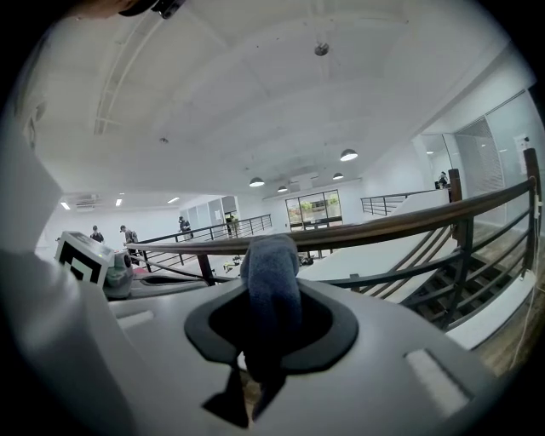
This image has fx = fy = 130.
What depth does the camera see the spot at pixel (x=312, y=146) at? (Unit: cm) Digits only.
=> 440.4
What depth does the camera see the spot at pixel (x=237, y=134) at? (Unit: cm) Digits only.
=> 321.8
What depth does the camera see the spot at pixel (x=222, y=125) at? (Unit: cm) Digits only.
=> 275.5
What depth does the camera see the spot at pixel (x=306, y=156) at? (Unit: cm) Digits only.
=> 515.2
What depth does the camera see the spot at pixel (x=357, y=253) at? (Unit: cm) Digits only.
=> 169.1
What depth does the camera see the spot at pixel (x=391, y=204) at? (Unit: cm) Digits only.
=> 351.1
